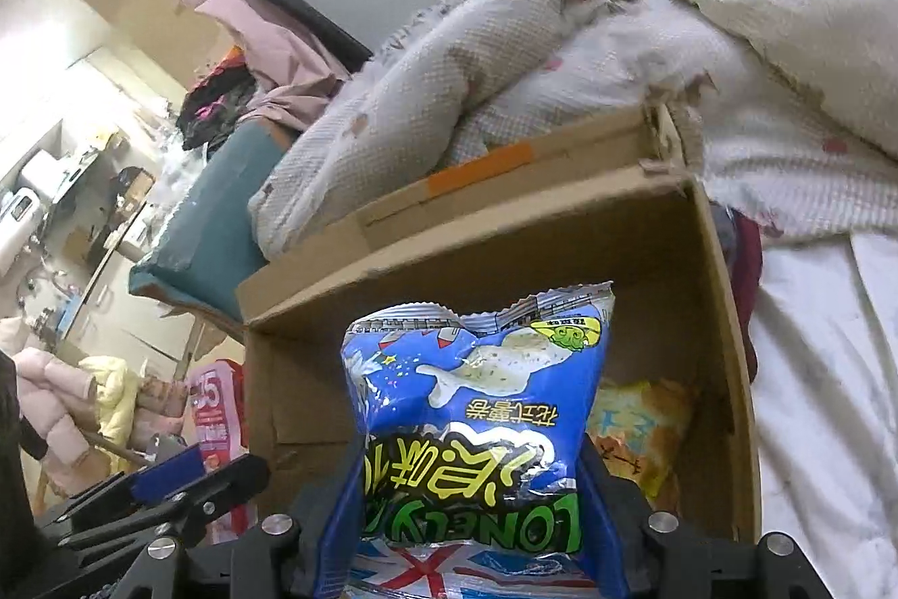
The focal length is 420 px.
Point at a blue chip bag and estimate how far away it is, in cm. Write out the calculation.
Location: (479, 428)
Edge pixels: (363, 441), (588, 418)
Apparent span = √((588 − 363)² + (441 − 418)²) = 226 px
Real span ≈ 5.9 cm
Depth = focal length × real span / apparent span = 420 × 5.9 / 226 = 11.0 cm
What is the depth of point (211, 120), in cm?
72.4
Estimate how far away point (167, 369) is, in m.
2.05
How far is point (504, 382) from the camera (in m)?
0.11
